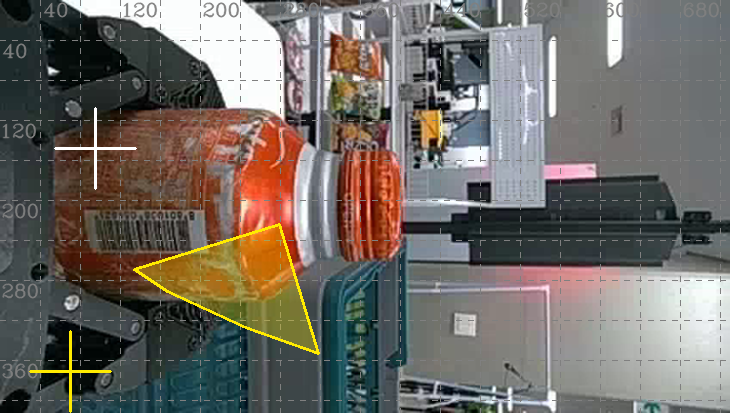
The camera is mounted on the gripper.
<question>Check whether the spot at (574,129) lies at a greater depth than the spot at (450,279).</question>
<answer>yes</answer>
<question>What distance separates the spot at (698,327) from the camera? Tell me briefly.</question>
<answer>The depth is 6.2 feet.</answer>
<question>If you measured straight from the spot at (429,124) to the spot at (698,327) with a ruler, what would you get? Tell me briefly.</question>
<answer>Around 19.2 feet.</answer>
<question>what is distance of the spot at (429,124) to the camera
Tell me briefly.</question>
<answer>It's roughly 23.9 feet from the lens.</answer>
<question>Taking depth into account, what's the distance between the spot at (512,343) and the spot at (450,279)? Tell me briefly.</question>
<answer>I get 1.6 feet.</answer>
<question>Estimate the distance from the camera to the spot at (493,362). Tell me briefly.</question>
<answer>About 7.0 feet from the camera.</answer>
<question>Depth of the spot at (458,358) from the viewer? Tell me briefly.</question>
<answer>I'd say 7.1 feet.</answer>
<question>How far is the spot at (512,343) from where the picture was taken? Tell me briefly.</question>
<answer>That's 6.9 feet.</answer>
